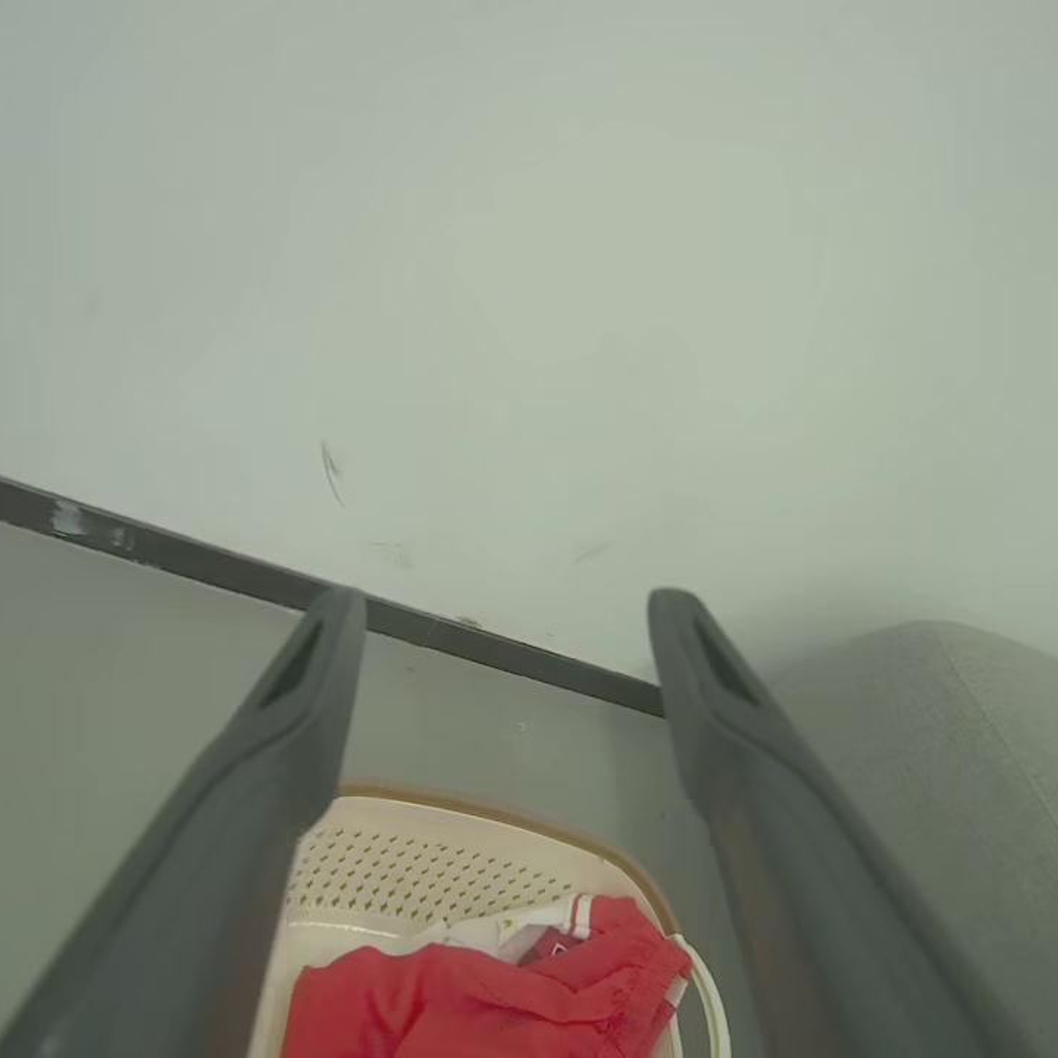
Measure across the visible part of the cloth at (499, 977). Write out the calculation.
Real span ≈ 23.6 cm
Opposite edges: (300, 977), (684, 977)
Span in pixels = 684 − 300 = 384 px
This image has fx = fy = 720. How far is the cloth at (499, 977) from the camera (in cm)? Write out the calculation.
Distance from the camera = focal length × real span ÷ span in pixels = 720 × 23.6 ÷ 384 = 44.2 cm
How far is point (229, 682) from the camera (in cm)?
59.1
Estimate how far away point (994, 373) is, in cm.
56.9
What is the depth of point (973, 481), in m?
0.64
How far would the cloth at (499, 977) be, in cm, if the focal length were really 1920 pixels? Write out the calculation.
Distance from the camera = focal length × real span ÷ span in pixels = 1920 × 23.6 ÷ 384 = 118.0 cm
